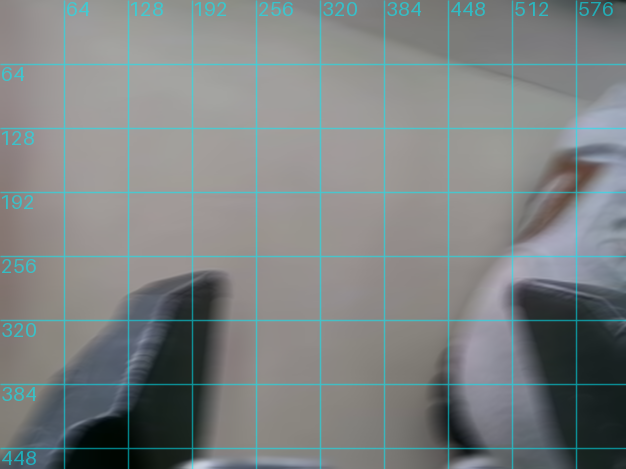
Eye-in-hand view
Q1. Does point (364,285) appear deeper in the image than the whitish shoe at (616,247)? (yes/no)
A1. yes

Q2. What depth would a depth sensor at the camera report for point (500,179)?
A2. 9.0 in

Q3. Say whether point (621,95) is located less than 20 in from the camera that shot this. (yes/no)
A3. yes

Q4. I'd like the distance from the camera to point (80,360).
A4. 2.7 in

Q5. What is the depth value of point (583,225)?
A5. 6.5 in

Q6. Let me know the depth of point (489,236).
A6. 8.3 in

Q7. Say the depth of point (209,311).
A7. 3.7 in

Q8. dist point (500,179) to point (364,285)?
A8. 3.3 in

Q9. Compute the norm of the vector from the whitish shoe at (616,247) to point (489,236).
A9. 2.3 in

